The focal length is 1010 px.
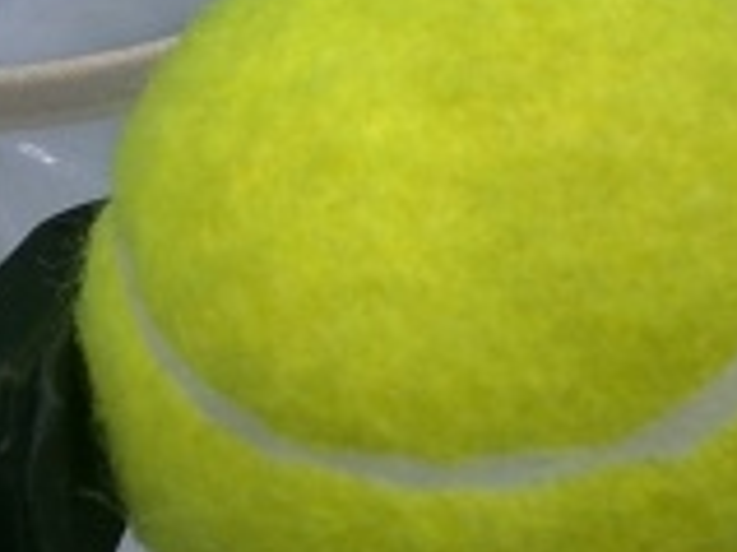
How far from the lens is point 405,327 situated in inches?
1.78

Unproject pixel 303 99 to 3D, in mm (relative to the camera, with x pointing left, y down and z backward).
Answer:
(3, -8, -48)

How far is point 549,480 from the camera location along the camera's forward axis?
0.155ft

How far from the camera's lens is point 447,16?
0.158ft

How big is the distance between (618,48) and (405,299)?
0.63 inches

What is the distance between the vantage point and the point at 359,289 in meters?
0.045

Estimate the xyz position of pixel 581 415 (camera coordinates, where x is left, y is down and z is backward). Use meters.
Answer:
(-0.010, 0.006, -0.046)

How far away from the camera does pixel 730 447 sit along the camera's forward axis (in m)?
0.048

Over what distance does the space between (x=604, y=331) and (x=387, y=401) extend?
1.0 cm

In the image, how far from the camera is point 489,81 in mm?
46

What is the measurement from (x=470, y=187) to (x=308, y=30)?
0.48 inches

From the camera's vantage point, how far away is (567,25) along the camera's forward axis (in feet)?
0.157

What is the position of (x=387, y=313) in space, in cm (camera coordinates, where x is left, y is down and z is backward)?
(-0.1, 0.2, -4.5)

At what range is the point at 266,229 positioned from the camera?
0.047 metres

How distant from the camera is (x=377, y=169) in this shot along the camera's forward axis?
0.046 metres
